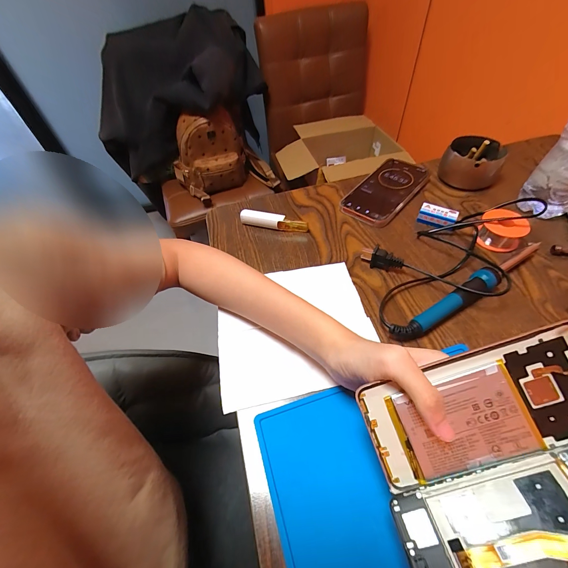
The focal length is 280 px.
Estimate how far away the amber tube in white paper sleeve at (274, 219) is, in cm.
43.0
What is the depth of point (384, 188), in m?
0.46
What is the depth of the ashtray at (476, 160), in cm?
46.4
